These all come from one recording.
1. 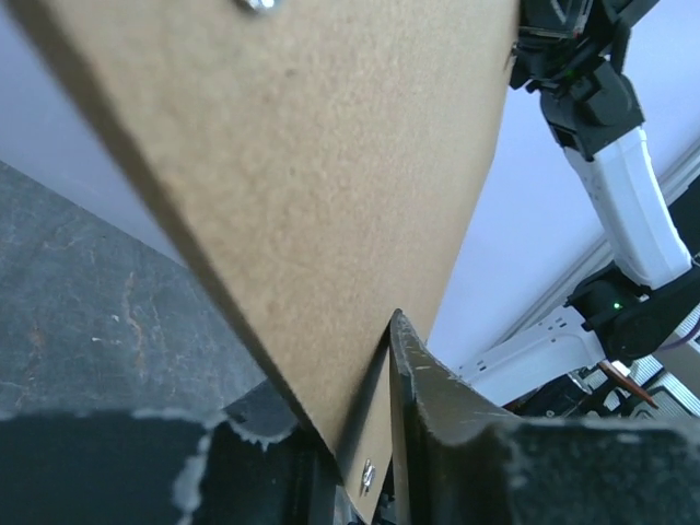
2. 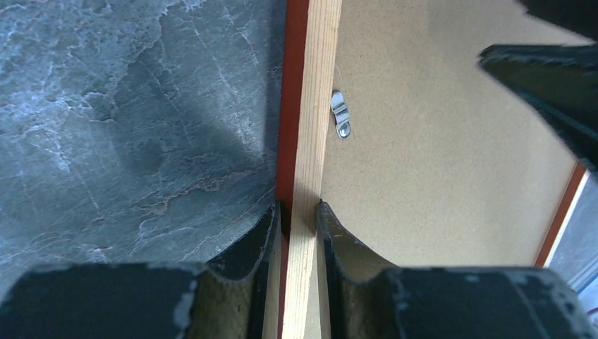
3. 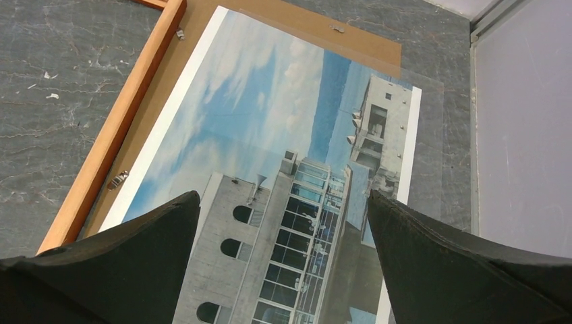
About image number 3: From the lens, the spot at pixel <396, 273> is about 11.0 cm away.
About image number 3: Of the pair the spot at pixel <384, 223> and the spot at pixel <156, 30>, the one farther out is the spot at pixel <156, 30>.
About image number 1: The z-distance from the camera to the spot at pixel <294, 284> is 7.1 cm.
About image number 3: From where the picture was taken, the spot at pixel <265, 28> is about 38.1 cm away.
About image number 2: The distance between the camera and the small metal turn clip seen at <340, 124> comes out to 14.6 cm.
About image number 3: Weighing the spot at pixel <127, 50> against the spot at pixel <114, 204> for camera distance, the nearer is the spot at pixel <114, 204>.
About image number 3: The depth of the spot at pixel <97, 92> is 30.7 cm.
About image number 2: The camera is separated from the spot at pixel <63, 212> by 11.0 cm.
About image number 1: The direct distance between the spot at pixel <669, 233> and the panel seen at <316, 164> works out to 51.7 cm.
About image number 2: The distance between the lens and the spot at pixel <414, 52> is 15.2 cm.
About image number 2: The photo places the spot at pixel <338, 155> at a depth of 15.2 cm.
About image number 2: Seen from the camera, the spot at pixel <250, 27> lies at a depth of 11.9 cm.
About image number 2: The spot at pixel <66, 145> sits 10.3 cm from the camera.
